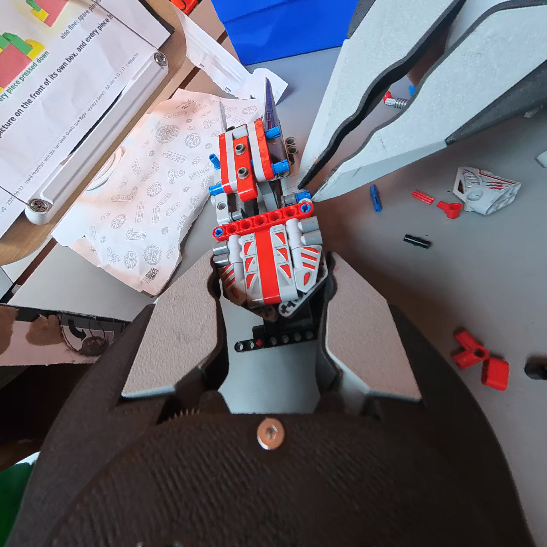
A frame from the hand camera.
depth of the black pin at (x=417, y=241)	6.2 inches
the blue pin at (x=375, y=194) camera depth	7.1 inches
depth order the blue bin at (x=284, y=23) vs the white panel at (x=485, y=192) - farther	the blue bin
